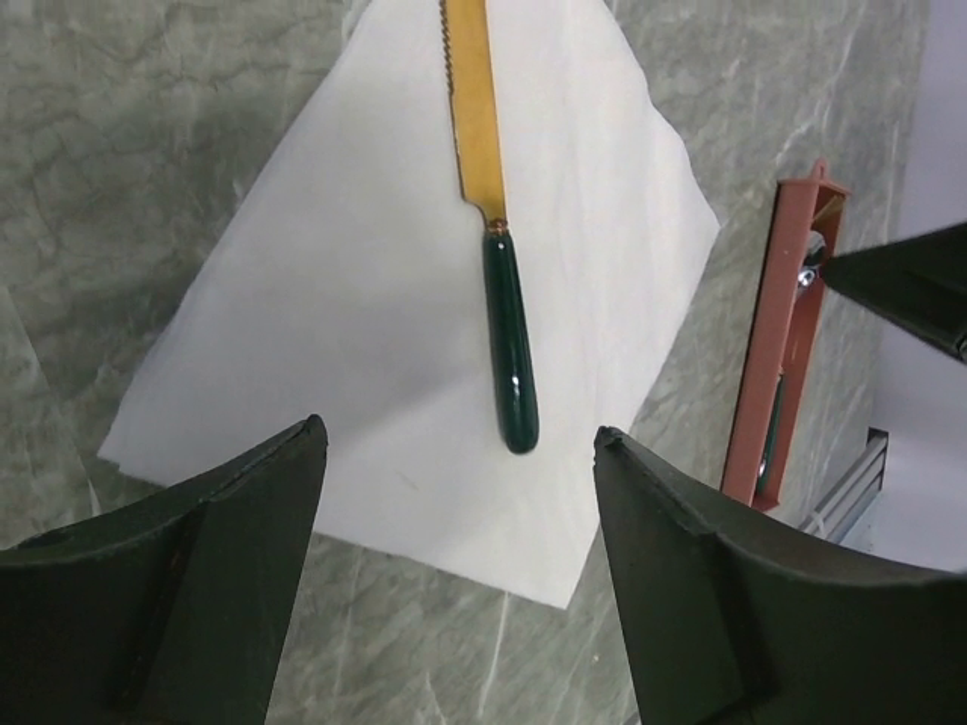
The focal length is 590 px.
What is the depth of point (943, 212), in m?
0.51
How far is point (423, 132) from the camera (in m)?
0.18
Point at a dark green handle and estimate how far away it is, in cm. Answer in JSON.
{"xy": [515, 391], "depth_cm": 21.2}
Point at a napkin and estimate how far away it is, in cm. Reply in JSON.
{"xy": [334, 305], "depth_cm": 16.9}
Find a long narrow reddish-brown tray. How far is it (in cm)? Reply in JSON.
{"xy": [787, 320], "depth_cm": 33.8}
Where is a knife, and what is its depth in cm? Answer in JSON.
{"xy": [505, 293], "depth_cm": 20.1}
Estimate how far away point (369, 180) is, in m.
0.17
